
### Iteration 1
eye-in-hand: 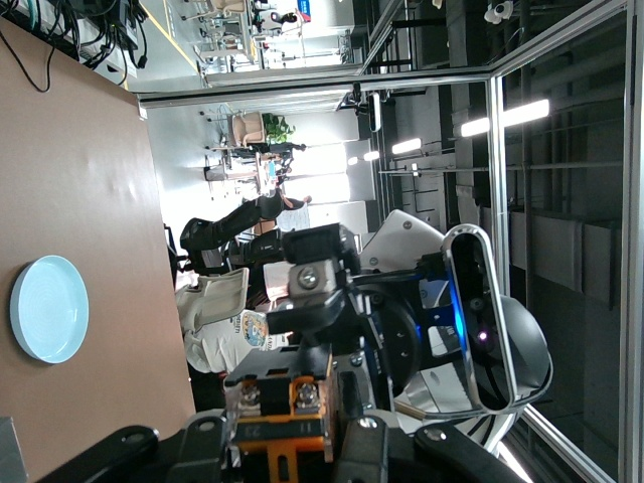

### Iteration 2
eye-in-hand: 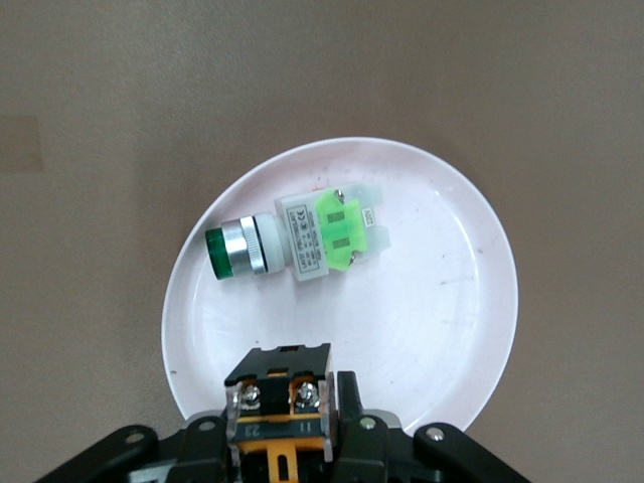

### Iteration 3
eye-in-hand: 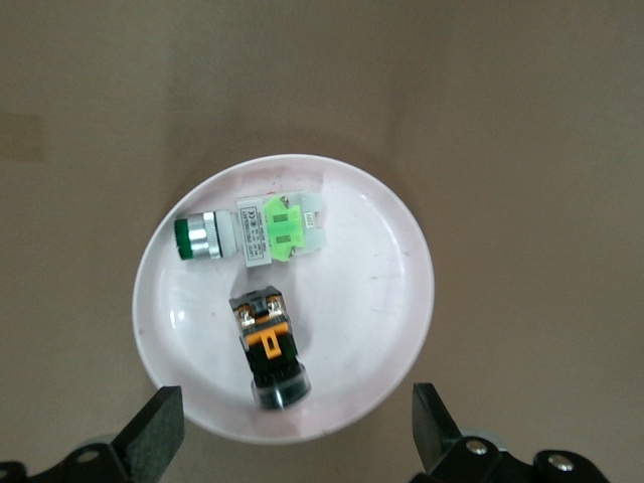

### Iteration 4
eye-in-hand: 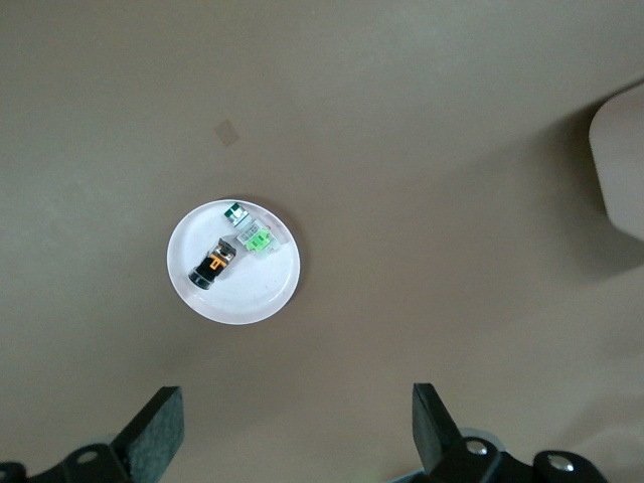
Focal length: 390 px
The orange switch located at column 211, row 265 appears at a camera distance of 20.8 in.
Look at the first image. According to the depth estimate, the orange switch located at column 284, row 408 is 4.3 in from the camera.
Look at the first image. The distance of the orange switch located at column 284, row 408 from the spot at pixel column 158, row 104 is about 52.1 in.
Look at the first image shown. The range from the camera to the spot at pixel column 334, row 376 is 5.6 in.
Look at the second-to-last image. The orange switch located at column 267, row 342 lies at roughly 8.7 in from the camera.
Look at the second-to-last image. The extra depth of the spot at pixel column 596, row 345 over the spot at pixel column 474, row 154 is 2.5 in.
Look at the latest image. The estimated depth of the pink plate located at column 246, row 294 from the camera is 22.8 in.
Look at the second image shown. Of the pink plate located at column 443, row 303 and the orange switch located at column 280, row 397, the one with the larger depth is the pink plate.
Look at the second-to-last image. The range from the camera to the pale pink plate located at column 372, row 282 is 10.5 in.
